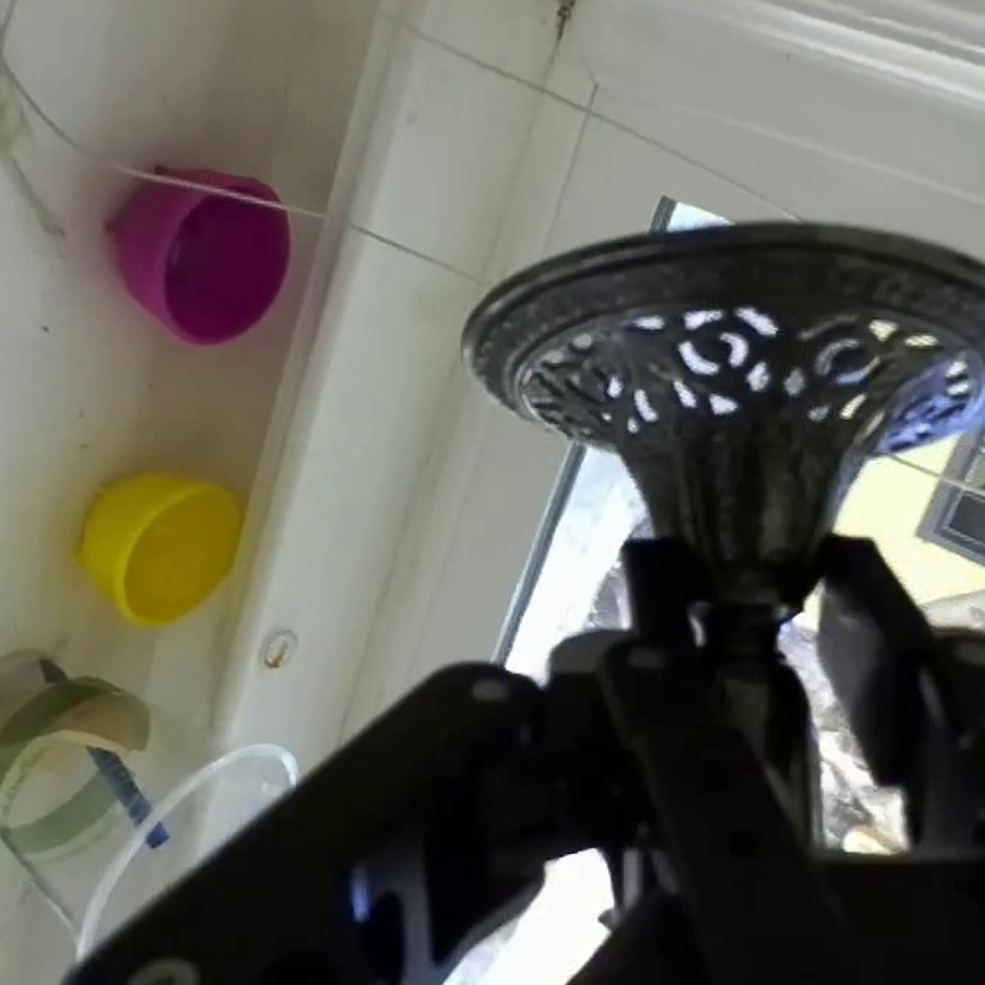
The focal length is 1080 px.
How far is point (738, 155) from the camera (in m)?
0.41
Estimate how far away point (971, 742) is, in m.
0.10
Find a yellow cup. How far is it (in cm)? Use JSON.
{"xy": [161, 549], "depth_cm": 42.5}
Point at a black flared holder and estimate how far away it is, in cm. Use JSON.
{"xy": [769, 352], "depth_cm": 14.9}
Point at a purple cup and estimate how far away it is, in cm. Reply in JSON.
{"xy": [200, 253], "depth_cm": 39.1}
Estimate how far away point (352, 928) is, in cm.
8.8
